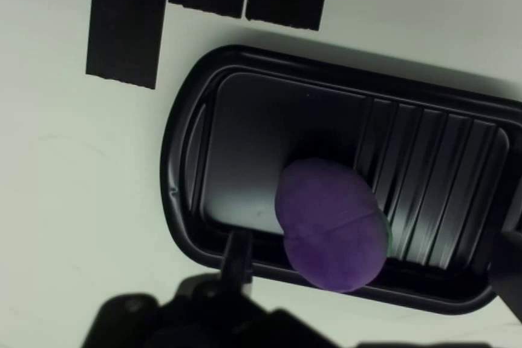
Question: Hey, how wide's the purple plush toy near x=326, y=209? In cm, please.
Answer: About 6.3 centimeters.

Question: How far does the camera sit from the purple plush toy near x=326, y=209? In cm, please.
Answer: The camera is 27.3 centimeters from the purple plush toy near x=326, y=209.

